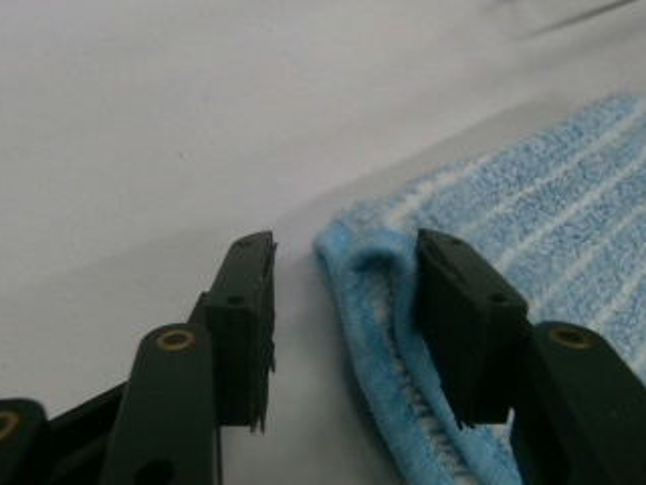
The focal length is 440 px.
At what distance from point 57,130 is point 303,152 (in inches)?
2.78

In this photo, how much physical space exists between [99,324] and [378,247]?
6.9 centimetres

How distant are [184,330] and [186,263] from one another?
49mm

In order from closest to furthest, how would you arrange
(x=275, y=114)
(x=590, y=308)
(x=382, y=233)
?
(x=382, y=233)
(x=590, y=308)
(x=275, y=114)

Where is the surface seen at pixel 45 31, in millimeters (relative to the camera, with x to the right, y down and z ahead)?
(-84, -64, 127)

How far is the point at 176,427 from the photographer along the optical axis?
50 millimetres

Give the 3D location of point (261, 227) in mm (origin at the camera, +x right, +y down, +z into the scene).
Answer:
(-18, -4, 125)

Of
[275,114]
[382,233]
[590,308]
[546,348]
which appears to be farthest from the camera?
[275,114]

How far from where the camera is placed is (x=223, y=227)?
12.1cm

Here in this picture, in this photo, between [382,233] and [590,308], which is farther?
[590,308]

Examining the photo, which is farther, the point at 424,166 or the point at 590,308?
the point at 424,166

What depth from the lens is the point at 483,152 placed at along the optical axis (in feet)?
0.53

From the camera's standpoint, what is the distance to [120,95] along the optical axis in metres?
0.13

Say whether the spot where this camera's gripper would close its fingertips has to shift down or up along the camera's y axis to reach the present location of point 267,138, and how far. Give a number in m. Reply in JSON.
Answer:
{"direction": "up", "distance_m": 0.040}

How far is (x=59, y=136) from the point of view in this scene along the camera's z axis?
0.12 metres

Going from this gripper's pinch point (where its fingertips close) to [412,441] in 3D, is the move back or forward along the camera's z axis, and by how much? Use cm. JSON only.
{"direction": "back", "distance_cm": 2.2}

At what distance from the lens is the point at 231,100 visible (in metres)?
0.14

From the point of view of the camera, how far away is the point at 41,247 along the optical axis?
0.10m

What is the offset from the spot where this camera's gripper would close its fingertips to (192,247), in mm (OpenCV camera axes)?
(-39, -6, 3)

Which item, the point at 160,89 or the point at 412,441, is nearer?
the point at 412,441

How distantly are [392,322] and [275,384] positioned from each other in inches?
1.44

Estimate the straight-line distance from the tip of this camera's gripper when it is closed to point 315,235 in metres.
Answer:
0.02

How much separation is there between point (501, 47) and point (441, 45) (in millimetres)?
31

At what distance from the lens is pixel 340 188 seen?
0.451 feet

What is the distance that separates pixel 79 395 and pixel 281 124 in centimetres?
9.4

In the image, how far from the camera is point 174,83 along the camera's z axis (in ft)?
0.44

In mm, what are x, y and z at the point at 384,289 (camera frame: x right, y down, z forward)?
(13, 10, 94)
